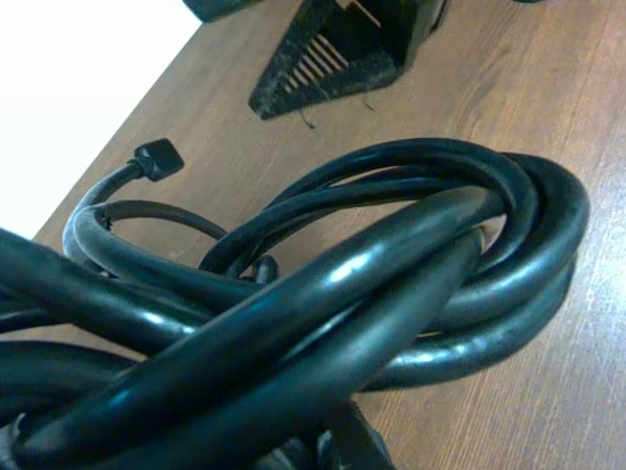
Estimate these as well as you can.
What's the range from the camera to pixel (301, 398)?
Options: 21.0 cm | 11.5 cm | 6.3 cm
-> 6.3 cm
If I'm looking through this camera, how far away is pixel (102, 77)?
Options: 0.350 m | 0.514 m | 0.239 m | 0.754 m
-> 0.514 m
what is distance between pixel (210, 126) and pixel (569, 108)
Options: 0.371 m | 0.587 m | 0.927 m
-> 0.371 m
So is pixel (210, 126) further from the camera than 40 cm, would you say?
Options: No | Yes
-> Yes
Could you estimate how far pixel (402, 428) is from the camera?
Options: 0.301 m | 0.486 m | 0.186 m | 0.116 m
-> 0.301 m
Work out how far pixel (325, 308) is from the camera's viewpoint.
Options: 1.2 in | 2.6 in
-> 2.6 in
